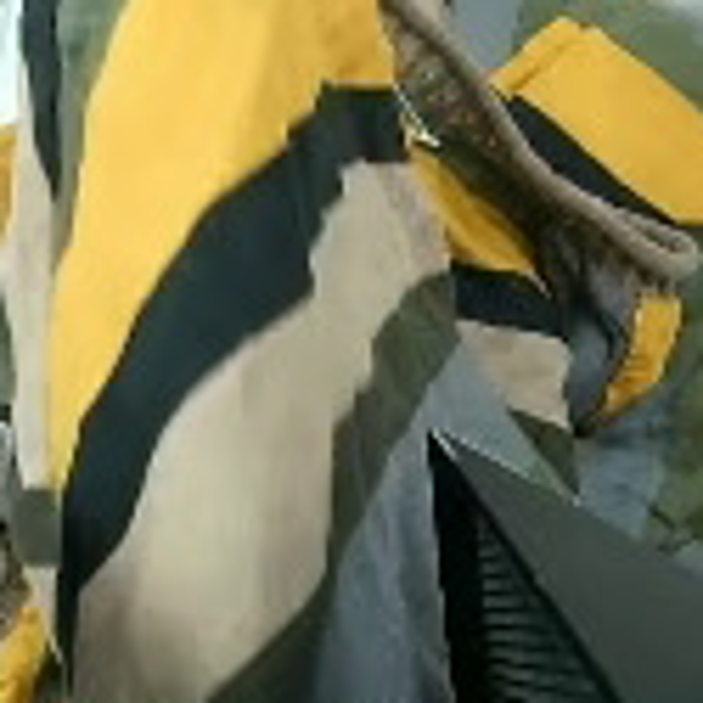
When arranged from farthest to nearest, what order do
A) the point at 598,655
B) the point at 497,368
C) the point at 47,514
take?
the point at 497,368 > the point at 47,514 > the point at 598,655

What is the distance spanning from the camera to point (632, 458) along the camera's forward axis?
33.0cm

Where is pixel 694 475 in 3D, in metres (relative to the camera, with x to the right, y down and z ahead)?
(0.084, 0.030, 0.333)

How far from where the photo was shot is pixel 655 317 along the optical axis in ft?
1.080

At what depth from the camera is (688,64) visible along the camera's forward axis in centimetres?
35.9

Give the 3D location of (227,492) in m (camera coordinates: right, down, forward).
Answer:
(-0.009, 0.010, 0.093)

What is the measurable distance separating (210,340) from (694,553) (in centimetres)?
25.2

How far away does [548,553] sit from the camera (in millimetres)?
92

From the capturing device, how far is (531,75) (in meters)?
0.375

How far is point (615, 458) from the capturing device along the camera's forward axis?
0.329 metres

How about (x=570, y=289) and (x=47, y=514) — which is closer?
(x=47, y=514)

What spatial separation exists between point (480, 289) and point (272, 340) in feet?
0.726

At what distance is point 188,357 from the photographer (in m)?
0.096

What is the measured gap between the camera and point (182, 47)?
10.3 centimetres

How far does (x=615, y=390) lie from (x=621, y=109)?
0.081m

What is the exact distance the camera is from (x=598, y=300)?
1.079 ft

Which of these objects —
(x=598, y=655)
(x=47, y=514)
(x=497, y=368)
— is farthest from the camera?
(x=497, y=368)

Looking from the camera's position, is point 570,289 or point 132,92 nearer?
point 132,92

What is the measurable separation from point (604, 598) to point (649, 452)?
0.252 meters

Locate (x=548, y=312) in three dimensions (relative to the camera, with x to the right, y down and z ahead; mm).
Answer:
(47, -10, 321)

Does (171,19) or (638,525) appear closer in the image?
(171,19)

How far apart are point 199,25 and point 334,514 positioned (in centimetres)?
4.0
